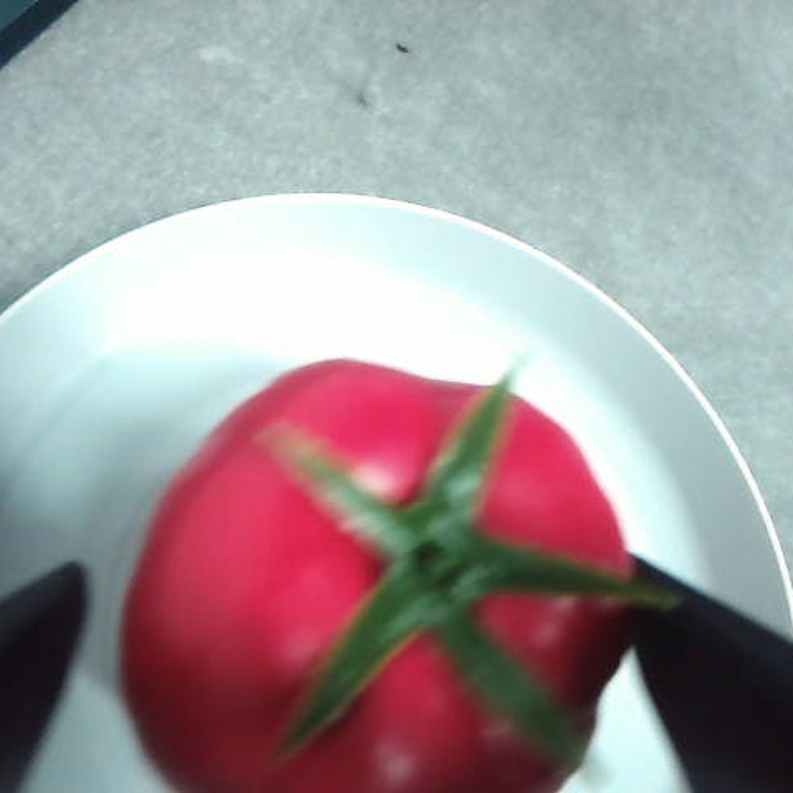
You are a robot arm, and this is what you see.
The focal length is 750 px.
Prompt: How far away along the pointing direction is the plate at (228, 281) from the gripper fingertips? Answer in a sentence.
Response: Along the gripper's pointing direction, the plate at (228, 281) lies ahead of the fingertips by 7.0 centimetres.

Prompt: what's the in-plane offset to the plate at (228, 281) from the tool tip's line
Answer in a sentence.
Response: To aim the arm at the plate at (228, 281), jog it 3.1 centimetres to the left and 3.5 centimetres up.

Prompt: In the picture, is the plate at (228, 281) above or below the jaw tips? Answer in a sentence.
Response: The plate at (228, 281) appears above the jaw tips in the picture.

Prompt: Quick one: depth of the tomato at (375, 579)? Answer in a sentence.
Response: Looking through the camera, the tomato at (375, 579) is about 9.2 centimetres away.

